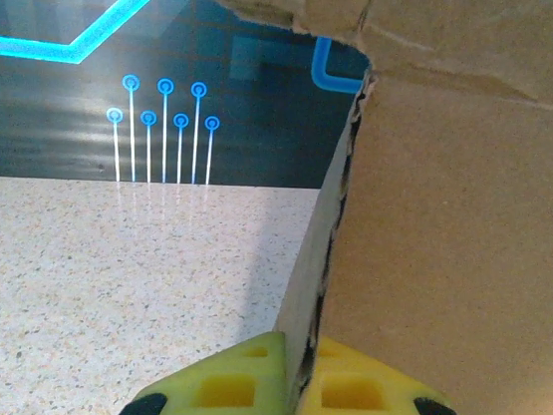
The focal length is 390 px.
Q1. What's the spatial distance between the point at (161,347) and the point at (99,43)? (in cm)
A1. Approx. 30.8cm

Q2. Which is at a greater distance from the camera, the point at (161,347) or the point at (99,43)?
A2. The point at (99,43)

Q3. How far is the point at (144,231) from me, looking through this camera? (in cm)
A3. Approx. 41.7cm

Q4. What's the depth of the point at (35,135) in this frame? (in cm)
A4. Approx. 43.7cm

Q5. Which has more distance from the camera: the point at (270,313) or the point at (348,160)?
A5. The point at (270,313)

